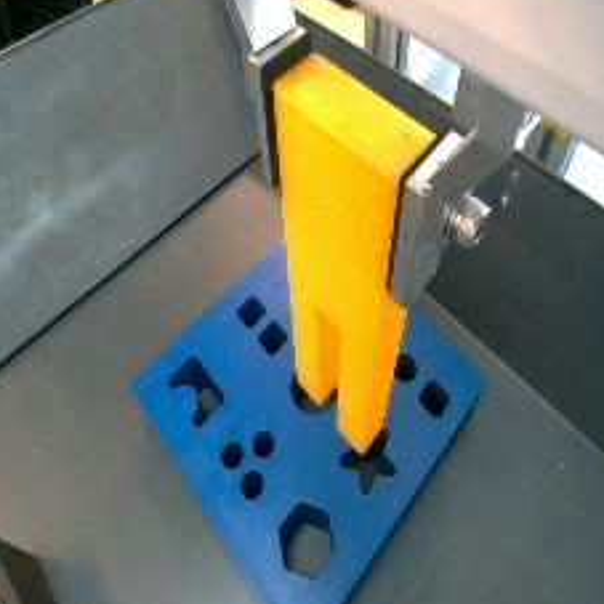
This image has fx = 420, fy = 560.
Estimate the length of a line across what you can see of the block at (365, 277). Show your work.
True span ≈ 14.1 cm
Opposite edges: (349, 75), (378, 431)
Span in pixels = √((378 − 349)² + (431 − 75)²) = 357 px
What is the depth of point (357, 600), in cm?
33.0
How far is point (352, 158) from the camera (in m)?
0.116
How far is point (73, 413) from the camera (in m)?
0.408
